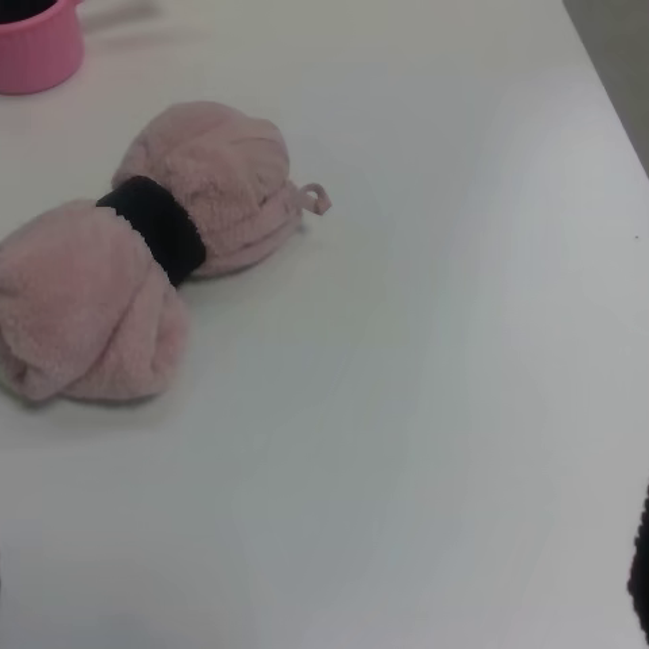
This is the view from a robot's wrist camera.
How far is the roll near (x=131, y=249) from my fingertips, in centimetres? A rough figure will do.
30

